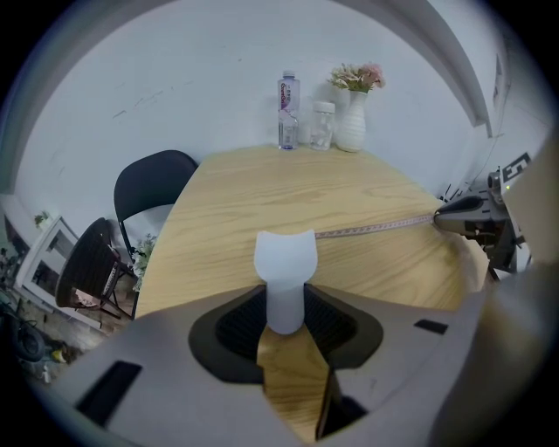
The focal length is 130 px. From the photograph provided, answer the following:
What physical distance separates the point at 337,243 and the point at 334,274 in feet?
0.130

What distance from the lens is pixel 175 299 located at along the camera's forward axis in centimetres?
9.8

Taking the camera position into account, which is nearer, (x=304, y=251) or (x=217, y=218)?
(x=304, y=251)

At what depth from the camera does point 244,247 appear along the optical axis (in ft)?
0.469

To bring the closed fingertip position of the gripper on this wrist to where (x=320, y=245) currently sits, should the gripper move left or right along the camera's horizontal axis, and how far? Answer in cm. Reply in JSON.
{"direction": "right", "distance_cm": 3.5}

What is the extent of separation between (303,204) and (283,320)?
0.150m

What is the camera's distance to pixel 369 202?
0.199 meters

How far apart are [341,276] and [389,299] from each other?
55 millimetres

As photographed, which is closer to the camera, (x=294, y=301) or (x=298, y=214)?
(x=294, y=301)

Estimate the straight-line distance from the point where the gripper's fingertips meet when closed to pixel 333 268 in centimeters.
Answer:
4.7

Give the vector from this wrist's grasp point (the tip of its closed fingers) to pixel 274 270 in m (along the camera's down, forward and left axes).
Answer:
(-0.011, 0.002, 0.014)

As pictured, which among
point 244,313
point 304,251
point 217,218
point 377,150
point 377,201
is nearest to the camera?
point 244,313

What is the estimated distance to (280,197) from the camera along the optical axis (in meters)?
0.207

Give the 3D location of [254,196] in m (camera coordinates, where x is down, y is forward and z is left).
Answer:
(-0.041, 0.210, 0.044)

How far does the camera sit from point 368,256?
0.131 meters

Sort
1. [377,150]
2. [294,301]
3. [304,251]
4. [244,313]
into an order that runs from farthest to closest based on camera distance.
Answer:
[377,150], [304,251], [294,301], [244,313]

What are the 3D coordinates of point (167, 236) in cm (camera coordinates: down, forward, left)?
(2.0, 15.3, 16.3)

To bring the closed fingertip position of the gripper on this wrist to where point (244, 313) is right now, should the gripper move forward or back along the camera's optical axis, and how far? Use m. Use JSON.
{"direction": "back", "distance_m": 0.043}

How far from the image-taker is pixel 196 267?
0.406 ft

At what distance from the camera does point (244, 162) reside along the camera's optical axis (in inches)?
12.47

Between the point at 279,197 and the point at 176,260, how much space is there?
16.6 cm

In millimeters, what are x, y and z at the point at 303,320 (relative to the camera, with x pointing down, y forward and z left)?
(84, 96, -18)

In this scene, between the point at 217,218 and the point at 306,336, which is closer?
the point at 306,336

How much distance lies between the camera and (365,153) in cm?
41.6

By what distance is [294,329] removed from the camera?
96 millimetres

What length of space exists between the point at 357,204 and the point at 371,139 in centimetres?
53.3

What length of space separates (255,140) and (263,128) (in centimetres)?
4.8
